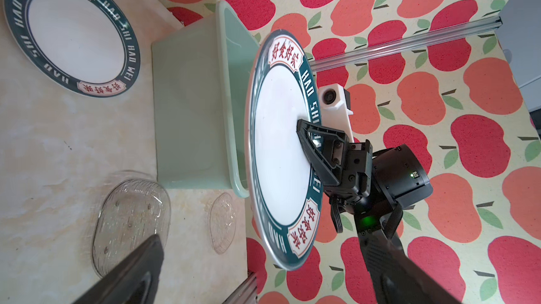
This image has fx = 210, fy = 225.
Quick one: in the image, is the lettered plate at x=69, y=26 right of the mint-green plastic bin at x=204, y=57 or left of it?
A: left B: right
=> A
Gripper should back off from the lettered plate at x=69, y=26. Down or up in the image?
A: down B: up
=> A
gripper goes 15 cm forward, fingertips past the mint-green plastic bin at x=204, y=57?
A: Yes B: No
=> B
